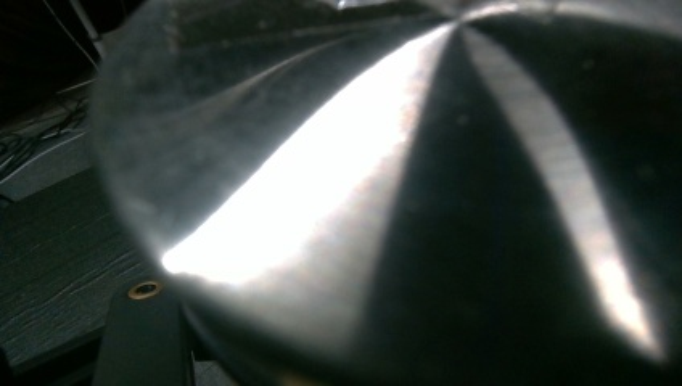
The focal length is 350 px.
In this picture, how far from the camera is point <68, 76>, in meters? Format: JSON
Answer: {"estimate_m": 1.83}
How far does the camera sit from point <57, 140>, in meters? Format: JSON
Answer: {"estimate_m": 1.67}
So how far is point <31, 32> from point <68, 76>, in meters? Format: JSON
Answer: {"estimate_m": 0.24}
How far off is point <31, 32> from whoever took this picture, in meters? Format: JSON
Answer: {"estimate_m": 1.64}
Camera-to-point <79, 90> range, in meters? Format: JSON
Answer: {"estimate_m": 1.89}
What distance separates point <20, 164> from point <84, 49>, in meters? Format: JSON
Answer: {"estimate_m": 0.64}
